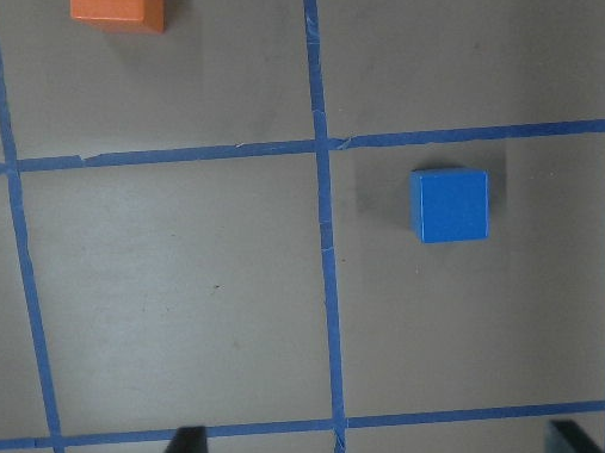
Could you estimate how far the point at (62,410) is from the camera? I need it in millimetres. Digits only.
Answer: 484
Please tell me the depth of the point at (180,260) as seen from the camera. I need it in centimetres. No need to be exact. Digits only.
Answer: 46
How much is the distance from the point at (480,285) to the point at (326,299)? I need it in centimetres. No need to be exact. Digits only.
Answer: 13
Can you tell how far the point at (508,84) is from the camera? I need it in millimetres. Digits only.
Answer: 423
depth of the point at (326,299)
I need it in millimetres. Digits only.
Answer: 457
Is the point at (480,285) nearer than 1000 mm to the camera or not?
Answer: Yep
